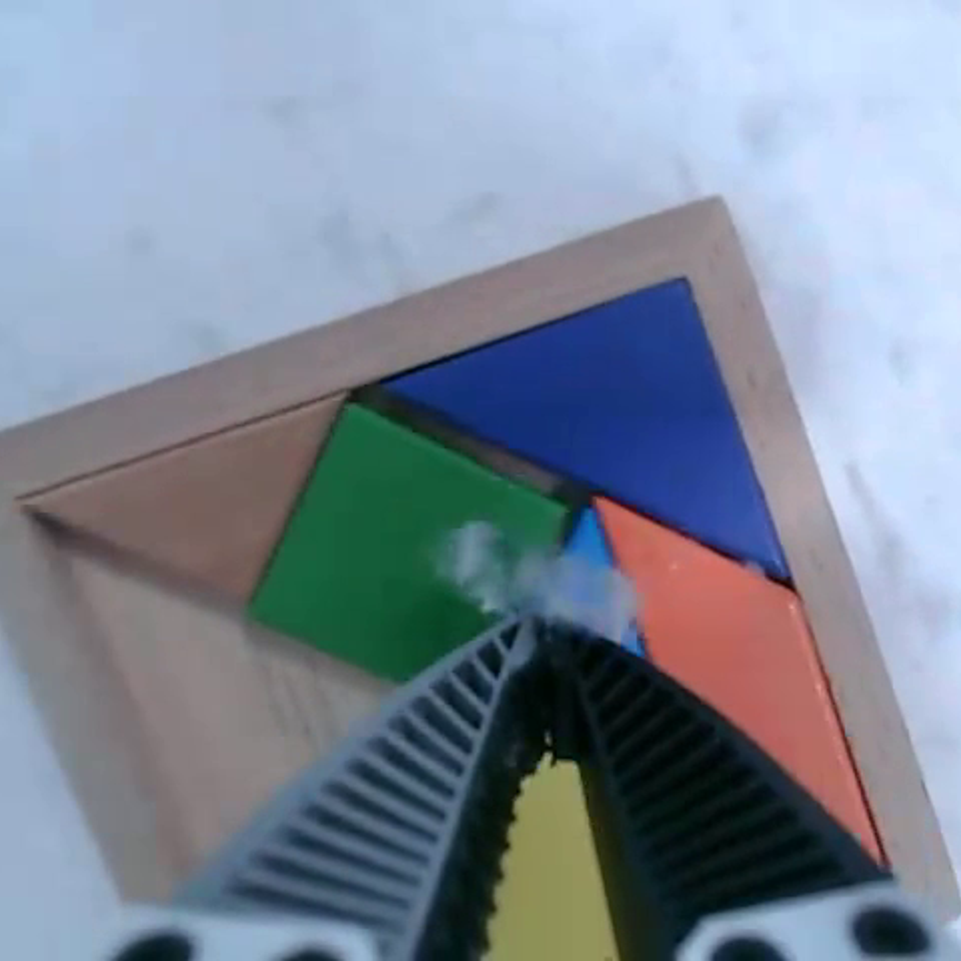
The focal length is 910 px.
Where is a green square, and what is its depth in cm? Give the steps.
Position in the image: (353, 585)
Edge pixels: (358, 665), (459, 456)
Apparent span = √((459 - 358)² + (665 - 456)²) = 232 px
Real span ≈ 3.2 cm
Distance from the camera = focal length · real span / apparent span = 910 · 3.2 / 232 = 12.6 cm
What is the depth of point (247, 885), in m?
0.078
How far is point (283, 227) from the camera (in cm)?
12.3
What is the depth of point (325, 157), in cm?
12.2
